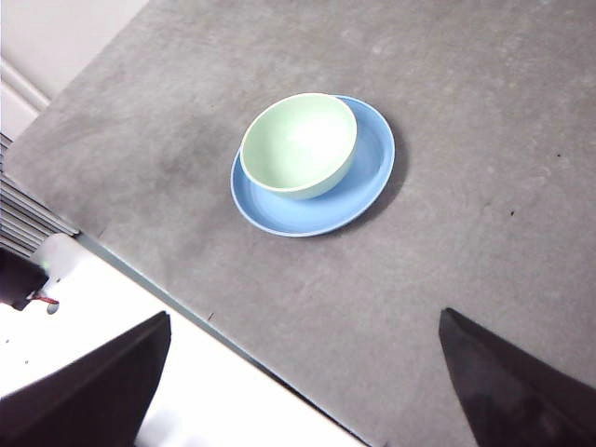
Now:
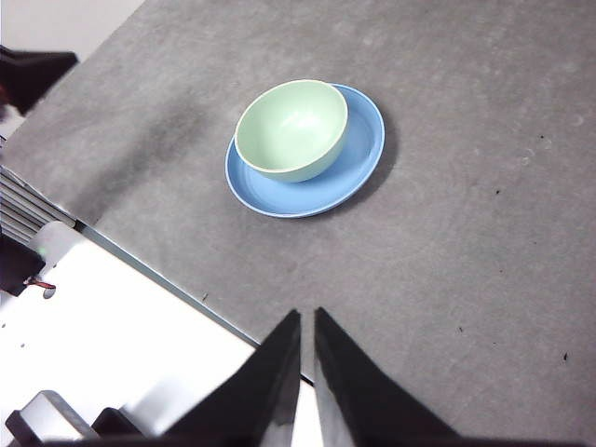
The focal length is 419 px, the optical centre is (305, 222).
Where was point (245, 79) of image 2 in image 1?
[251, 88]
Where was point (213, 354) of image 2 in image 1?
[219, 377]
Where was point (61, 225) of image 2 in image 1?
[65, 239]
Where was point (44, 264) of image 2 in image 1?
[47, 278]
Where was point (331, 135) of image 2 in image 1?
[340, 150]
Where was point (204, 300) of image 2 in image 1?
[210, 319]
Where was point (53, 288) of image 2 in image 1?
[56, 303]
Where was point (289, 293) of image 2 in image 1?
[296, 315]
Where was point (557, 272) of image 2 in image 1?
[574, 300]
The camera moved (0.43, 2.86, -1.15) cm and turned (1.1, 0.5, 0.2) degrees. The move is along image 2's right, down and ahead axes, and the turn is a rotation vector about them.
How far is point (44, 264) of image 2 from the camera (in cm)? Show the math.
Same point in image 1: (47, 278)
Lens distortion: small
Without the rotation = (47, 278) rotated by (-1.1, -0.5, -0.2) degrees = (41, 287)
Shift in y = 287 − 264 = 23 px
Pixels from centre = 287 − 222 = 65 px
Depth = (focal length × move down − pixels from centre × move ahead) / shift = (419 × 2.86 − 65 × (-1.15)) / 23 = (1198.34 − (-74.75)) / 23 = 1273.09 / 23 = 55.4 cm
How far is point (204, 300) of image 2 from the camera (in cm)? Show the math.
Same point in image 1: (210, 319)
Lens distortion: small
Without the rotation = (210, 319) rotated by (-1.1, -0.5, -0.2) degrees = (206, 328)
Shift in y = 328 − 300 = 28 px
Pixels from centre = 328 − 222 = 106 px
Depth = (focal length × move down − pixels from centre × move ahead) / shift = (419 × 2.86 − 106 × (-1.15)) / 28 = (1198.34 − (-121.9)) / 28 = 1320.24 / 28 = 47.2 cm
